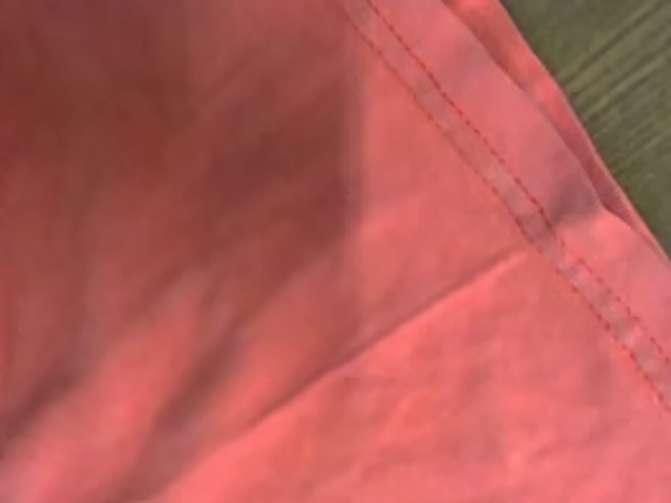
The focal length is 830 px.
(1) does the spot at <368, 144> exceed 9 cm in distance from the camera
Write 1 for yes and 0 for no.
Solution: 1
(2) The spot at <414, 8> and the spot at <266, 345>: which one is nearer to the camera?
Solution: spot at <414, 8>
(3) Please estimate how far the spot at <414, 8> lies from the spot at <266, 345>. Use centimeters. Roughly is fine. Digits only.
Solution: 9
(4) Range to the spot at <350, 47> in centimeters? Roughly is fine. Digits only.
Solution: 19
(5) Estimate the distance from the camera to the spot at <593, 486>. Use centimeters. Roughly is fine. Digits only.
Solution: 19
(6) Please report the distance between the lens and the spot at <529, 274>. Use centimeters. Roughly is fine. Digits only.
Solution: 18
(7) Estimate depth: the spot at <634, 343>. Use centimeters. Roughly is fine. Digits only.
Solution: 18
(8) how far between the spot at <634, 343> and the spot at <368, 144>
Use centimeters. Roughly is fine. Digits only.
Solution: 7
